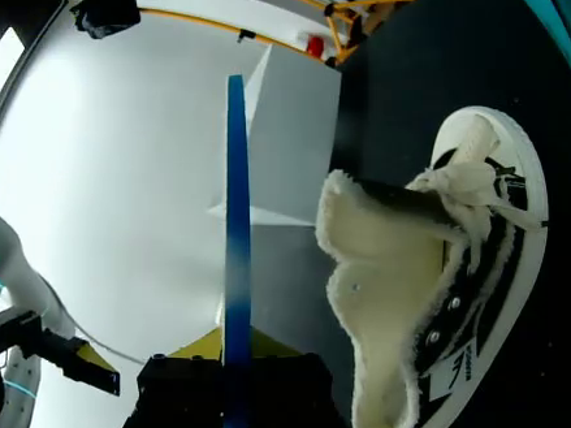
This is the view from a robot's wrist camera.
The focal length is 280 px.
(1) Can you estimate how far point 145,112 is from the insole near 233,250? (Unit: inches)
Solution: 68.9
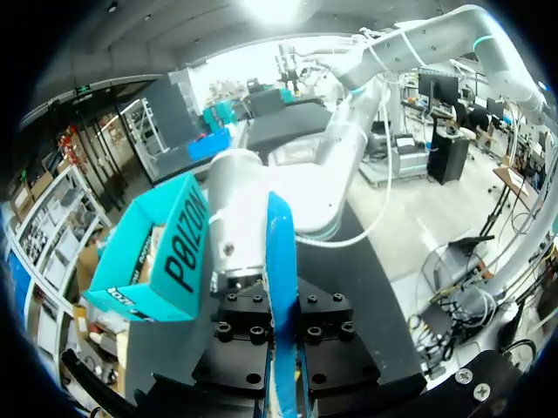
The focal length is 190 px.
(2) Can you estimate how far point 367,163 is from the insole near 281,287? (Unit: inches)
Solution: 80.9
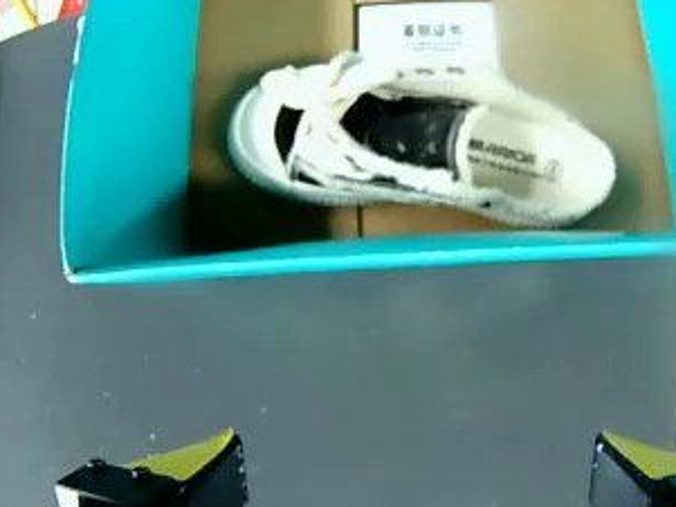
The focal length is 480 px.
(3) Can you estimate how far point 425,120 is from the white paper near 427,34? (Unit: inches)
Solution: 4.4
